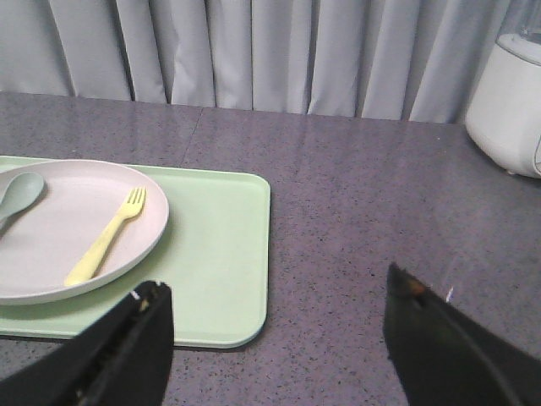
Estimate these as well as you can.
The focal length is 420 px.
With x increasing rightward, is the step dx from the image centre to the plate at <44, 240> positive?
No

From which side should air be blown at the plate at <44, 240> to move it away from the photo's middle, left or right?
Right

